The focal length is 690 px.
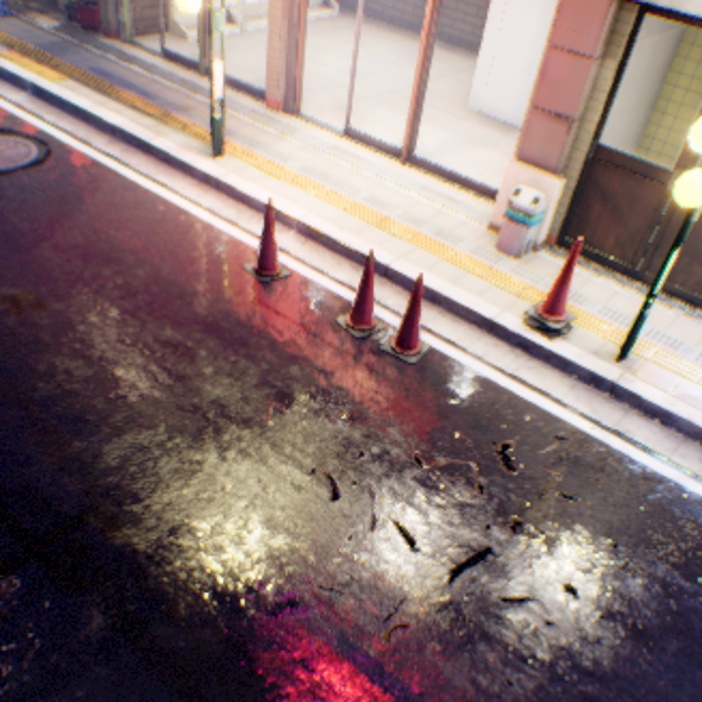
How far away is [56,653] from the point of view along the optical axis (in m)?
3.97

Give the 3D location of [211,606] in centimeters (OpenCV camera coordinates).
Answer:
(-94, 172, 437)

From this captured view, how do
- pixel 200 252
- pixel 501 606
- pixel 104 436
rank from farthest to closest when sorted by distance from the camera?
pixel 200 252, pixel 104 436, pixel 501 606

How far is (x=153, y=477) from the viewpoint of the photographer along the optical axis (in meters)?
5.23

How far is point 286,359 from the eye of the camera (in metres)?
6.64

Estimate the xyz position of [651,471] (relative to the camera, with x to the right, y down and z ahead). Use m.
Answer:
(2.64, 1.09, 5.99)

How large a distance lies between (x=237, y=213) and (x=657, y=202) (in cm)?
483

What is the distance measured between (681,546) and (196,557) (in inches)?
148

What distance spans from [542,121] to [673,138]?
126 inches

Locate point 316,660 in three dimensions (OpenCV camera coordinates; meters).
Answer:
(-0.22, 1.99, 4.15)

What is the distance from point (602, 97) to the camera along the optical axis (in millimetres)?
7622

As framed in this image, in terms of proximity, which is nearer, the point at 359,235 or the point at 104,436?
the point at 104,436

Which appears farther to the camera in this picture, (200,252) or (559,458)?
(200,252)

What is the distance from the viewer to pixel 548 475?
19.0ft

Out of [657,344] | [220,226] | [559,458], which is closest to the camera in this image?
[559,458]

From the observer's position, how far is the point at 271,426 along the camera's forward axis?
5865 millimetres

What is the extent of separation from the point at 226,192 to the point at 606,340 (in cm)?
502

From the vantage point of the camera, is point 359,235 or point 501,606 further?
point 359,235

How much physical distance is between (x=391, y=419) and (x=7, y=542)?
323 centimetres

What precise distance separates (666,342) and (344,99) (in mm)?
7107

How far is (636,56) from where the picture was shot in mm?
8687

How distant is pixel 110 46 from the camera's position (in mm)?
12864

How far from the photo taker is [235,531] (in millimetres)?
4902
